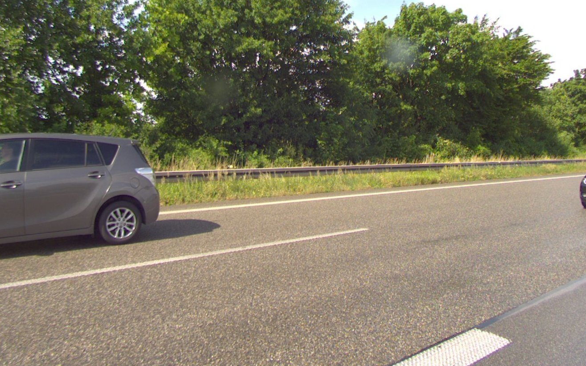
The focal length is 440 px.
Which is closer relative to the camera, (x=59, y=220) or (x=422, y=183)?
(x=59, y=220)

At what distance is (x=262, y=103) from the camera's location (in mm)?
18232

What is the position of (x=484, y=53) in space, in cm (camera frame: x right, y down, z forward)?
(1015, -665, 2383)

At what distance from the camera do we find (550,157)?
1212 inches

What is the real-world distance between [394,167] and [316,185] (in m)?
4.89

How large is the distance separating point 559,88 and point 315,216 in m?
41.3

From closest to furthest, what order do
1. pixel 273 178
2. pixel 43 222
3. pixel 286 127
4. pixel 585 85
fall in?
pixel 43 222
pixel 273 178
pixel 286 127
pixel 585 85

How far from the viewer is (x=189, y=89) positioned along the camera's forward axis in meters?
15.9

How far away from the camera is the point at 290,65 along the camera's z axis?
61.7ft

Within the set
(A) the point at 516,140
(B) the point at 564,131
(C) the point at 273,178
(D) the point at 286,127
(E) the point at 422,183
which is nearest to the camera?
(C) the point at 273,178

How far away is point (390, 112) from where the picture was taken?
927 inches

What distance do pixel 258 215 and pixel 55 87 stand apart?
8477mm

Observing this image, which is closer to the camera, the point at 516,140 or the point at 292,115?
the point at 292,115

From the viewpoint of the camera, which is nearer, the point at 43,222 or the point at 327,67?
the point at 43,222

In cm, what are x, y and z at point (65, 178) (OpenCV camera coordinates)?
(-314, -6, 594)

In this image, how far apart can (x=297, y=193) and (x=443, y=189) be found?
5211 mm

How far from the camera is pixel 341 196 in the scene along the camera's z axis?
502 inches

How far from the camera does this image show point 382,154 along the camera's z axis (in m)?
21.7

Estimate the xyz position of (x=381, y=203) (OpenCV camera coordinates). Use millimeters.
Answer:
(2205, 480, 11350)

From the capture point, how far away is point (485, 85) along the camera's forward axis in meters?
26.6

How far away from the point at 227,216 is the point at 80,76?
465 inches

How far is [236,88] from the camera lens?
685 inches

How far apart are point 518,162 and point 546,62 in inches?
312
